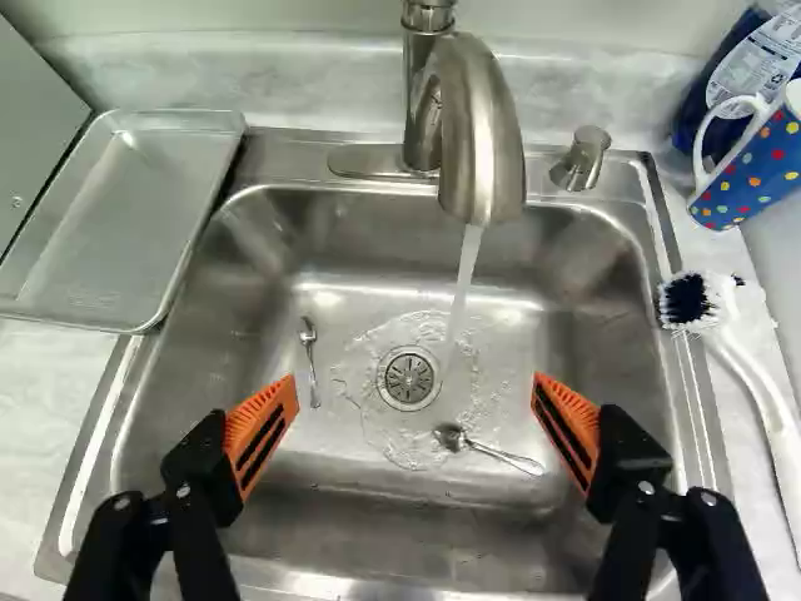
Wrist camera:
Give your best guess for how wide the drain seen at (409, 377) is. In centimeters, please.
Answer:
10.2 centimeters
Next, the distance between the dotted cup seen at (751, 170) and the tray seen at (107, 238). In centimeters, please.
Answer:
73.8 centimeters
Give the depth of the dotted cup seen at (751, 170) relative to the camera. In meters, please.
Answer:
0.294 meters
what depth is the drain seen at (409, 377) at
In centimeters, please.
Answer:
51.7 centimeters
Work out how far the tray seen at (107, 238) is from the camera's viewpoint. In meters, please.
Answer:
0.367 meters
